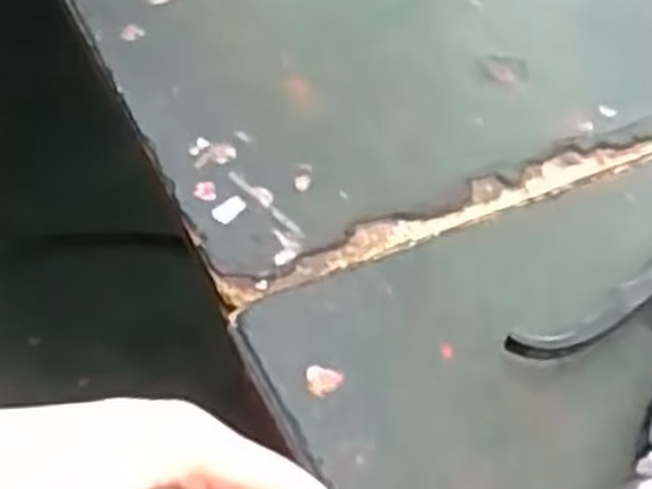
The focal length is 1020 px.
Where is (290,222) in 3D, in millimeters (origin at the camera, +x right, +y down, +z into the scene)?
(-17, -10, 464)

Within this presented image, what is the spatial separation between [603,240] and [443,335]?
0.298 ft

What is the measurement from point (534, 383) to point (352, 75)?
0.628 feet

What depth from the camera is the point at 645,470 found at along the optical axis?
39.0 centimetres

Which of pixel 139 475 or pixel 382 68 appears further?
pixel 382 68

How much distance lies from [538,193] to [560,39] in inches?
3.95

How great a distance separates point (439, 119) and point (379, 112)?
0.03 metres

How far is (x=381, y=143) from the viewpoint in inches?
19.59

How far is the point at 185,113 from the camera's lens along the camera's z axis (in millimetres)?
494

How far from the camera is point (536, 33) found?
543mm

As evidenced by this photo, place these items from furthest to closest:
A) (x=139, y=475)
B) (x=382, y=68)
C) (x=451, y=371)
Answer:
(x=382, y=68)
(x=451, y=371)
(x=139, y=475)

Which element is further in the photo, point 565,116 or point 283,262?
point 565,116

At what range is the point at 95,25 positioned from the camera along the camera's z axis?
1.678ft

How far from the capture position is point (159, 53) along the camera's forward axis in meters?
0.52

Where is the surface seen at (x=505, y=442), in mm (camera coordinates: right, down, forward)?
(69, 77, 410)

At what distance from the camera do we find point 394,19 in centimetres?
55.7

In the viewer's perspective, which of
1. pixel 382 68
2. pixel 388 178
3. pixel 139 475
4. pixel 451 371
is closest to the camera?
pixel 139 475

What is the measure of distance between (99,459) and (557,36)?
0.37 meters

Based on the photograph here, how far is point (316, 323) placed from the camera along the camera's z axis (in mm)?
431

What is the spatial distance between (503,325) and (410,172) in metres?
0.09

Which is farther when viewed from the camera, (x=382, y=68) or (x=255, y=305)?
(x=382, y=68)

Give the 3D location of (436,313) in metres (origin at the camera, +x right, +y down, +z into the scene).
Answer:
(0.046, 0.029, 0.441)

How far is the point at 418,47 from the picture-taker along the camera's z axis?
54.1 cm
